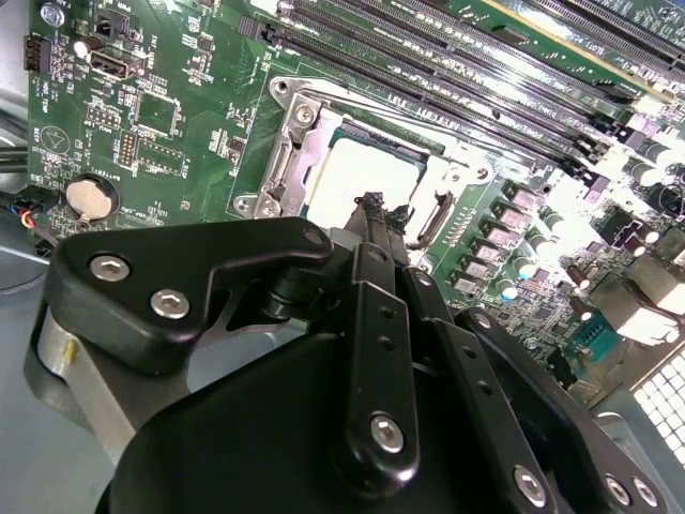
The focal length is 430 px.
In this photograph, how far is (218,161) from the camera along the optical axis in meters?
0.187

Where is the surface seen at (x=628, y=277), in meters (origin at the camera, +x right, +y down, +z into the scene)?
(0.145, 0.012, 0.212)

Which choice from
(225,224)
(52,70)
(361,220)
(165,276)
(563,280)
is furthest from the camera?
(563,280)

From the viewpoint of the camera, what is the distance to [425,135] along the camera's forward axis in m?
0.178

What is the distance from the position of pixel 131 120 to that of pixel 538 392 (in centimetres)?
18.0

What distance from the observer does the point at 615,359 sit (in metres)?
0.224

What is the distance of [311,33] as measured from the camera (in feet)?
0.517

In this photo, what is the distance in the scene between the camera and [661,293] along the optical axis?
0.631ft

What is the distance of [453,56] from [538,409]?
129 millimetres

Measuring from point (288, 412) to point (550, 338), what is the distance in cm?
21.8

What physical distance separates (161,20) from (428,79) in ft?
0.342

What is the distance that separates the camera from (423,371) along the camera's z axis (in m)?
0.091

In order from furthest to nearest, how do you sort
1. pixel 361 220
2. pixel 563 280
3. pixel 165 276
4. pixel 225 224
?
pixel 563 280 > pixel 361 220 > pixel 225 224 > pixel 165 276

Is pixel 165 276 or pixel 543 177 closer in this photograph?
pixel 165 276

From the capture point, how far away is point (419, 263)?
0.214 meters

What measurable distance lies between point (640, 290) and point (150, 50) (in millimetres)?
245

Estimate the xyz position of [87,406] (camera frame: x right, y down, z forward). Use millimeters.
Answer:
(-42, 25, 70)

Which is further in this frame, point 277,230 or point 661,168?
point 661,168

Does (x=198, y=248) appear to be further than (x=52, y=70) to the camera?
No

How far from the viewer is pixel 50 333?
73mm

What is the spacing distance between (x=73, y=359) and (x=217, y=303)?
0.031 meters

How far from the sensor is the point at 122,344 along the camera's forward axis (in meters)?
0.067

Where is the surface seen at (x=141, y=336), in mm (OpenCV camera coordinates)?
(-31, 13, 66)
